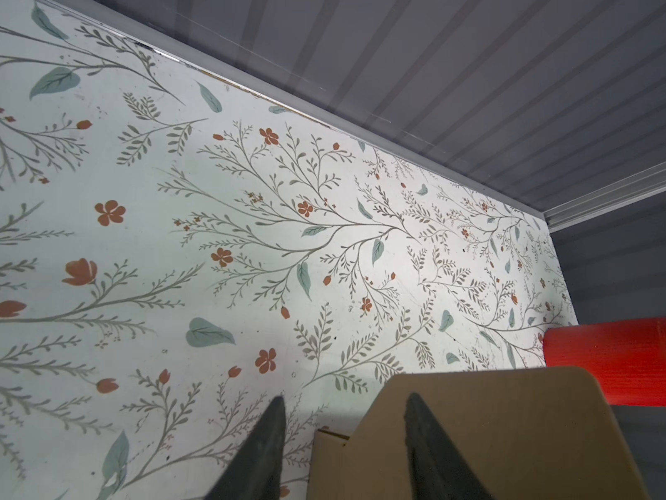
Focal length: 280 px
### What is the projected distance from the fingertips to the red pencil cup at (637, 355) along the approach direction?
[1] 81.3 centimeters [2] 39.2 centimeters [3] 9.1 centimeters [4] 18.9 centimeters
4

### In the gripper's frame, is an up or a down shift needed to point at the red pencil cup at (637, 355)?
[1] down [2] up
1

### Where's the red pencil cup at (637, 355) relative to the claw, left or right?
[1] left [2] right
2

